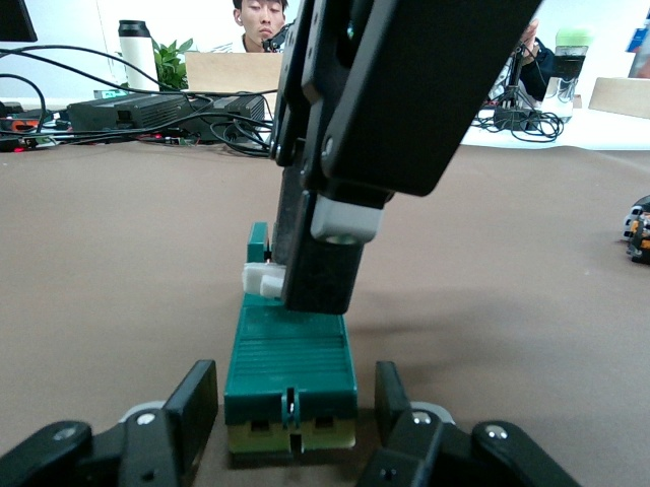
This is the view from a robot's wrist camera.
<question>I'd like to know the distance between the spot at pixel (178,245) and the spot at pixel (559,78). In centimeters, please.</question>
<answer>101.7 cm</answer>
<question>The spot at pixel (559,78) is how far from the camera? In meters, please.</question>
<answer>0.940 m</answer>
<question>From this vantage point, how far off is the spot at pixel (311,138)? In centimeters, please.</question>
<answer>12.8 cm</answer>
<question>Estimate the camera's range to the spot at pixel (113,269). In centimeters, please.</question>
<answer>25.5 cm</answer>
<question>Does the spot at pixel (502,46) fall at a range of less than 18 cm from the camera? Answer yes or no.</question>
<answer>yes</answer>
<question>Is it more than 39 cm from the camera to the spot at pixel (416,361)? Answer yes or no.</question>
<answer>no</answer>
